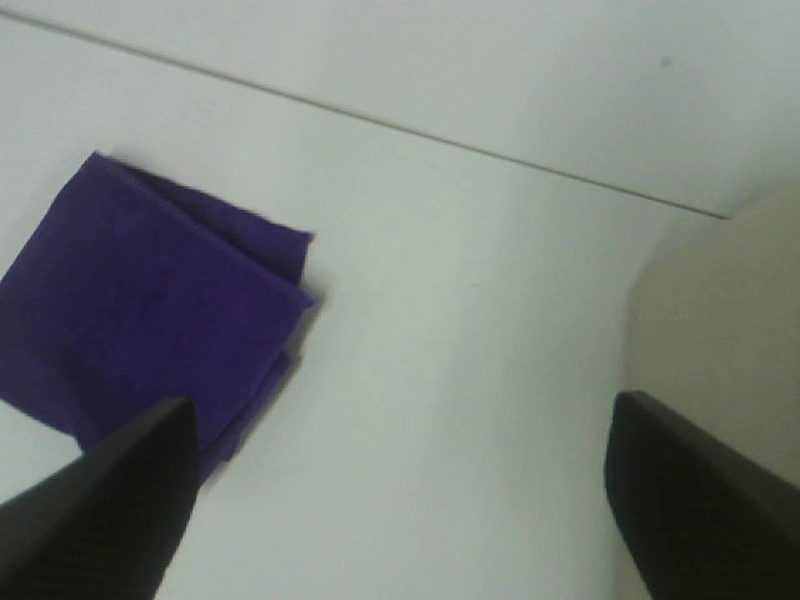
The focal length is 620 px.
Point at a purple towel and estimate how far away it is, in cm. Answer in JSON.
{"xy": [139, 314], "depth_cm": 36.1}
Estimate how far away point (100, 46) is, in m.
0.40
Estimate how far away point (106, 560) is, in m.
0.09
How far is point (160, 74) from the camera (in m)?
0.40
